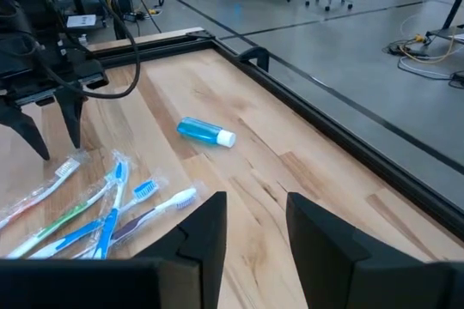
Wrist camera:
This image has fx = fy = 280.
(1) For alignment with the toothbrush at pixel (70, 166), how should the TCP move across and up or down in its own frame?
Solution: Left by 23.4 centimetres and down by 9.4 centimetres
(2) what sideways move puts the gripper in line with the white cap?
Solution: Left by 1.8 centimetres
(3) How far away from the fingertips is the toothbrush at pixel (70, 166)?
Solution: 36.3 centimetres
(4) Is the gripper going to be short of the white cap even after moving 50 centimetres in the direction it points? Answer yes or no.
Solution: No
